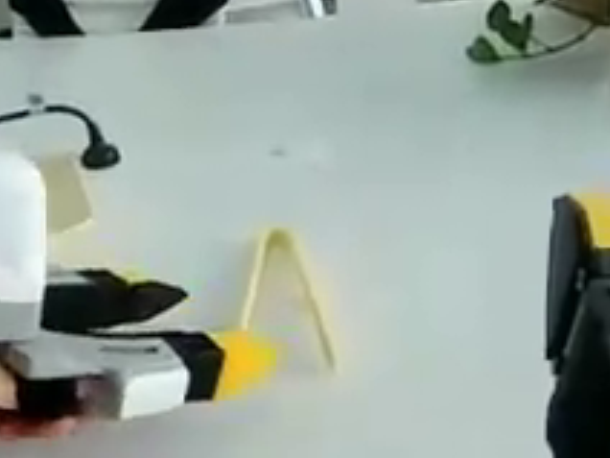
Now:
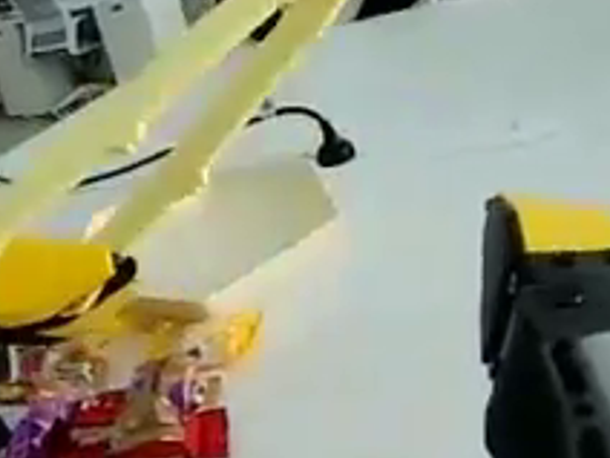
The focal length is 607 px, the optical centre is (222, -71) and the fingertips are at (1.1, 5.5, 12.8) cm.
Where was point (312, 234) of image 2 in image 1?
[64, 232]
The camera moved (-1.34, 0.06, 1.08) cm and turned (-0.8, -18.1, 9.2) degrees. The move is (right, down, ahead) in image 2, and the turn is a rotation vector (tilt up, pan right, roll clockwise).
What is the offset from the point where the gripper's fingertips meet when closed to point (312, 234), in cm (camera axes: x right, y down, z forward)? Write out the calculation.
Same point in image 1: (64, 232)
Lens distortion: too large to triangulate
Depth by eye ≈ 35.0 cm
Right of the camera ≈ 5.7 cm
Down from the camera ≈ 19.5 cm
Offset = (right, down, depth) - fingertips = (5.7, 19.5, 35.0) - (1.1, 5.5, 12.8) = (4.6, 14.0, 22.2) cm
Would closing now pinch that exact spot? no
